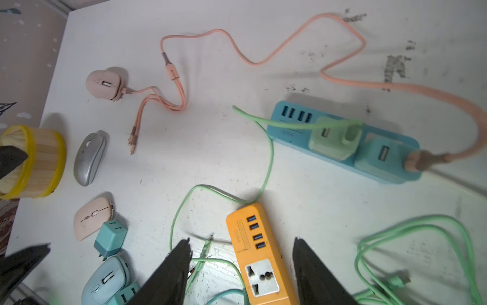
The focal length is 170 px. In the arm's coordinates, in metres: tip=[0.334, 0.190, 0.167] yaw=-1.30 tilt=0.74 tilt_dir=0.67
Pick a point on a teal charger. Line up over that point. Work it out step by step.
Teal charger: at (112, 233)
Spot straight below the gripper: (280, 212)
Gap right in the picture ≈ -0.296 m
Gap up in the picture ≈ -0.045 m
Picture right, in the arm's axes = (cos(yaw), sin(yaw)) = (cos(-1.30), sin(-1.30)) = (0.267, -0.964)
Picture up, in the arm's axes = (-sin(yaw), cos(yaw)) = (0.964, 0.267)
Move = gap right × picture right + gap up × picture up = -0.296 × (0.267, -0.964) + (-0.045) × (0.964, 0.267) = (-0.122, 0.273) m
New position = tip + move = (0.334, 0.190) + (-0.122, 0.273) = (0.212, 0.463) m
Length of the move = √((-0.122)² + 0.273²) = 0.299 m
Already lined up (within 0.02 m)? 0.299 ≥ 0.02, so no
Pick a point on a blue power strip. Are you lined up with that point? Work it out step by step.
Blue power strip: at (291, 138)
Spot straight below the gripper: (280, 212)
Gap right in the picture ≈ 0.022 m
Gap up in the picture ≈ 0.089 m
Picture right, in the arm's axes = (cos(yaw), sin(yaw)) = (cos(-1.30), sin(-1.30)) = (0.267, -0.964)
Picture up, in the arm's axes = (-sin(yaw), cos(yaw)) = (0.964, 0.267)
Move = gap right × picture right + gap up × picture up = 0.022 × (0.267, -0.964) + 0.089 × (0.964, 0.267) = (0.092, 0.003) m
New position = tip + move = (0.334, 0.190) + (0.092, 0.003) = (0.426, 0.193) m
Length of the move = √(0.092² + 0.003²) = 0.092 m
Lined up (within 0.02 m)? 0.092 ≥ 0.02, so no
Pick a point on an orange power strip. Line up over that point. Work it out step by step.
Orange power strip: at (261, 263)
Spot straight below the gripper: (280, 212)
Gap right in the picture ≈ -0.022 m
Gap up in the picture ≈ -0.053 m
Picture right, in the arm's axes = (cos(yaw), sin(yaw)) = (cos(-1.30), sin(-1.30)) = (0.267, -0.964)
Picture up, in the arm's axes = (-sin(yaw), cos(yaw)) = (0.964, 0.267)
Move = gap right × picture right + gap up × picture up = -0.022 × (0.267, -0.964) + (-0.053) × (0.964, 0.267) = (-0.057, 0.007) m
New position = tip + move = (0.334, 0.190) + (-0.057, 0.007) = (0.277, 0.197) m
Length of the move = √((-0.057)² + 0.007²) = 0.057 m
Already lined up (within 0.02 m)? 0.057 ≥ 0.02, so no
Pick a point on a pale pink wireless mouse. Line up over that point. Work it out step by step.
Pale pink wireless mouse: at (95, 213)
Spot straight below the gripper: (280, 212)
Gap right in the picture ≈ -0.353 m
Gap up in the picture ≈ -0.016 m
Picture right, in the arm's axes = (cos(yaw), sin(yaw)) = (cos(-1.30), sin(-1.30)) = (0.267, -0.964)
Picture up, in the arm's axes = (-sin(yaw), cos(yaw)) = (0.964, 0.267)
Move = gap right × picture right + gap up × picture up = -0.353 × (0.267, -0.964) + (-0.016) × (0.964, 0.267) = (-0.110, 0.336) m
New position = tip + move = (0.334, 0.190) + (-0.110, 0.336) = (0.224, 0.526) m
Length of the move = √((-0.110)² + 0.336²) = 0.354 m
Already lined up (within 0.02 m)? 0.354 ≥ 0.02, so no
